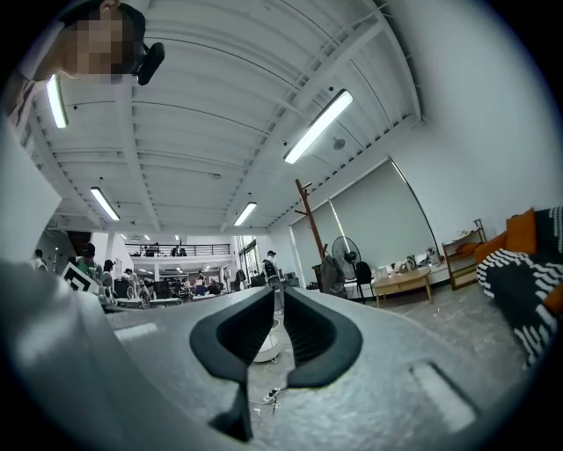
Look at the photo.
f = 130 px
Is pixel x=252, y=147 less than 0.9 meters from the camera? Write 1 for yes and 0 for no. 0
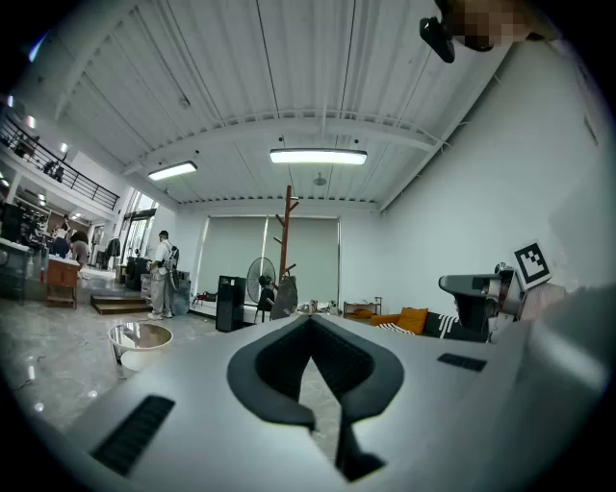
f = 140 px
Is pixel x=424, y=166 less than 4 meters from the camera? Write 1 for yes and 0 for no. 1
